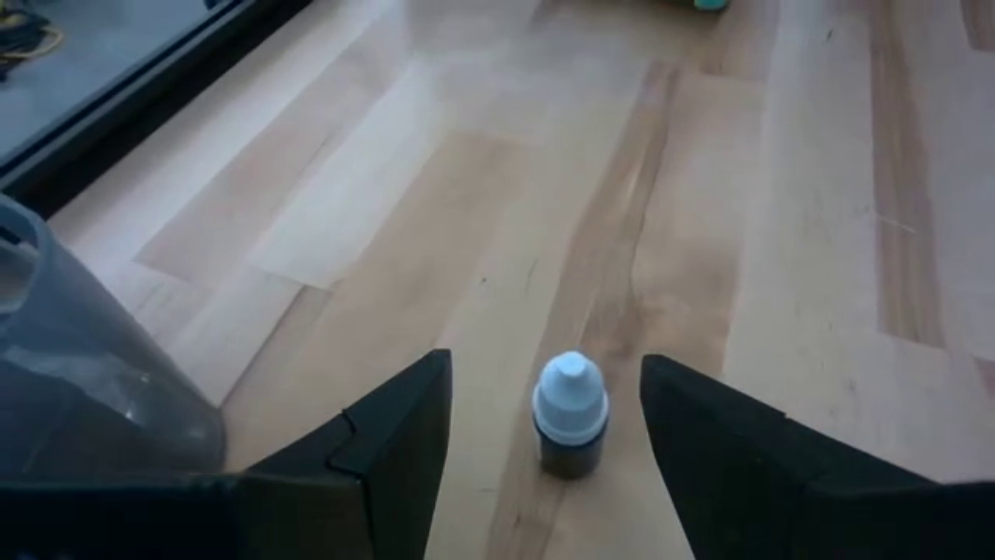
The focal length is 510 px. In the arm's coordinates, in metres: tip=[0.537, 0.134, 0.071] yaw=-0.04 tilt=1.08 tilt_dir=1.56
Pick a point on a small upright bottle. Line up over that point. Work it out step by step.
Small upright bottle: pixel (568, 413)
Where the gripper would land: (548, 378)
Offset right in the image ≈ 0.004 m
Offset up in the image ≈ -0.006 m
Image right, in the arm's axes = (cos(yaw), sin(yaw)) = (cos(-0.04), sin(-0.04)) = (0.999, -0.040)
Image up, in the arm's axes = (-sin(yaw), cos(yaw)) = (0.040, 0.999)
Move = offset right × image right + offset up × image up = 0.004 × (0.999, -0.040) + (-0.006) × (0.040, 0.999) = (0.004, -0.006) m
Goal = tip + move = (0.537, 0.134) + (0.004, -0.006) = (0.541, 0.128) m
Length of the move = √(0.004² + (-0.006)²) = 0.007 m
Lined up already (within 0.02 m)? 0.007 < 0.02, so yes
